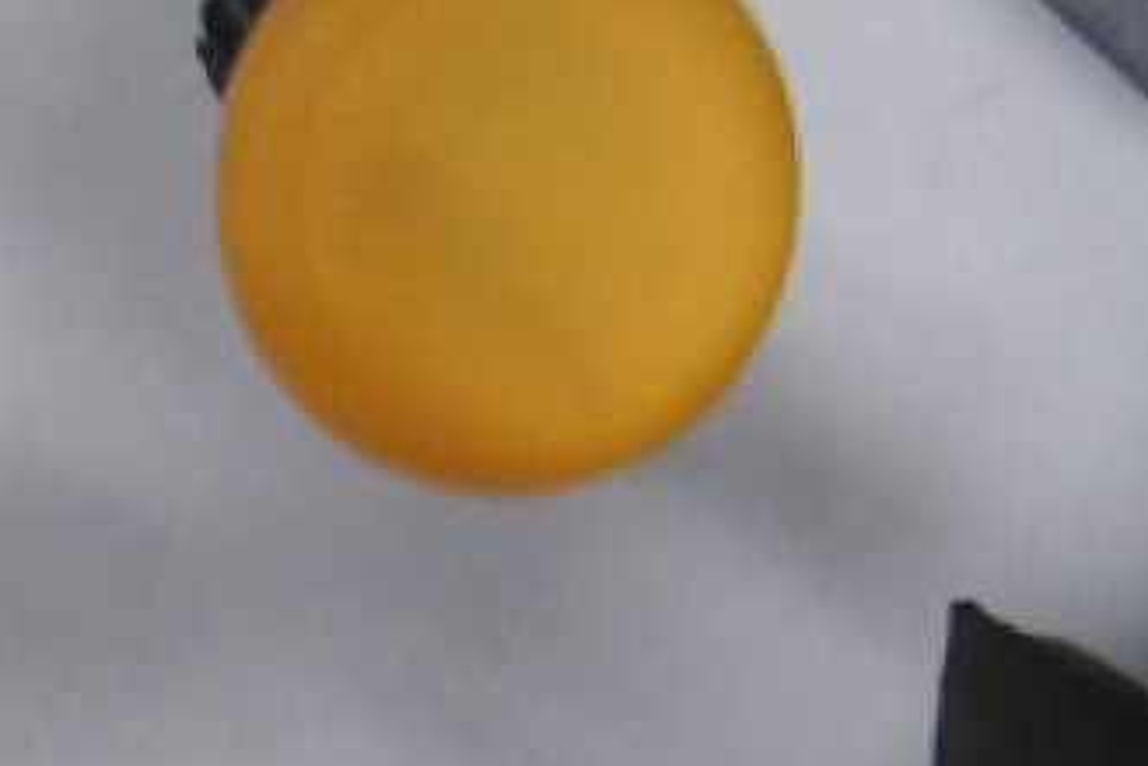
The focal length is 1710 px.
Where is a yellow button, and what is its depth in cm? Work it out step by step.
Location: (509, 134)
Edges: (218, 188), (796, 188)
Size in the image = 796 - 218 = 578 px
Physical size ≈ 3.8 cm
Depth = focal length · physical size / size in the image = 1710 · 3.8 / 578 = 11.2 cm
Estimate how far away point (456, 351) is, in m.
0.11
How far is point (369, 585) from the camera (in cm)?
19.4
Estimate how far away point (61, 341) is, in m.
0.18
